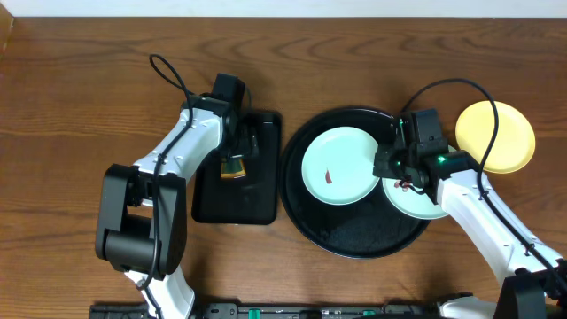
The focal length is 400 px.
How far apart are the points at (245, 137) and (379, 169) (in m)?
0.276
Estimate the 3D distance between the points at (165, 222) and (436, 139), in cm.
43.4
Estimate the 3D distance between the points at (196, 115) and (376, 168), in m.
0.353
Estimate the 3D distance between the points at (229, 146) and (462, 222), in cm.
43.7
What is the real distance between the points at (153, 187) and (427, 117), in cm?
42.7
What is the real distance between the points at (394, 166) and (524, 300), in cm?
36.5
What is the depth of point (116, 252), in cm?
48.4
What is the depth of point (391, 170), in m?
0.769
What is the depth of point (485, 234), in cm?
49.7
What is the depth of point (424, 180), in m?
0.603
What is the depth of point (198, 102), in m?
0.656
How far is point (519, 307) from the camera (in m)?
0.412
